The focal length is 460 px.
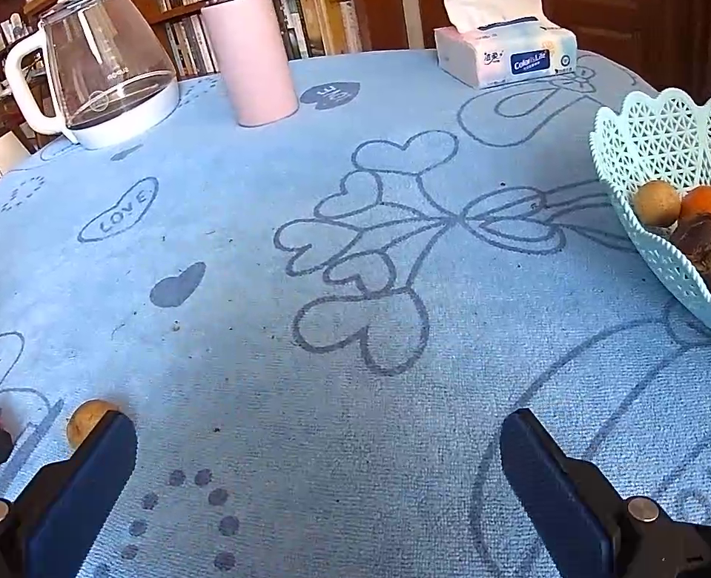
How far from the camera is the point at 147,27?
426 mm

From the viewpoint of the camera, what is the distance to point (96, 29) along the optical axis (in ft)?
1.267

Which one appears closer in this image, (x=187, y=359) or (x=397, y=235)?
(x=187, y=359)

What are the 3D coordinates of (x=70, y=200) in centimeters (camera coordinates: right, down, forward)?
(-25.8, -8.1, 35.1)

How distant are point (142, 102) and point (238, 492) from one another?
449 millimetres

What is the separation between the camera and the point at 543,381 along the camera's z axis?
16.5 cm

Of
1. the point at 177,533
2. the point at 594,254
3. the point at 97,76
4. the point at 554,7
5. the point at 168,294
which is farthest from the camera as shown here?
the point at 554,7

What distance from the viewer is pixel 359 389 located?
0.176 m

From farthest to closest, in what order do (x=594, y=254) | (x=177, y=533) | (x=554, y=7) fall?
(x=554, y=7), (x=594, y=254), (x=177, y=533)

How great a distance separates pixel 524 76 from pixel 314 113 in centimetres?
20.9

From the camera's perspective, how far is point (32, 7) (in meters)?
1.310

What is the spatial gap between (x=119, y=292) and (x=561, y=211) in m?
0.262

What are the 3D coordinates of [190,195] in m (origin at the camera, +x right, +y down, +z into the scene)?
(-0.121, -0.069, 0.316)

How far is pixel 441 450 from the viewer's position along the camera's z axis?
0.151m

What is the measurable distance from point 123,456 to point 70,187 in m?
0.377

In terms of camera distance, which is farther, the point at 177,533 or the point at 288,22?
the point at 288,22

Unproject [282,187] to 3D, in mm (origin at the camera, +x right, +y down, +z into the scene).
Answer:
(-49, -69, 302)

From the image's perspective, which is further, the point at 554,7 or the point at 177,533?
the point at 554,7

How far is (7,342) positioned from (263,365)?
0.182 metres

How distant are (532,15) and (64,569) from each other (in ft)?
1.725

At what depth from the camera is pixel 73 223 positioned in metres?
0.319

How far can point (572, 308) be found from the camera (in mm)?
188

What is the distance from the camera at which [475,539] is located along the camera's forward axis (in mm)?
125
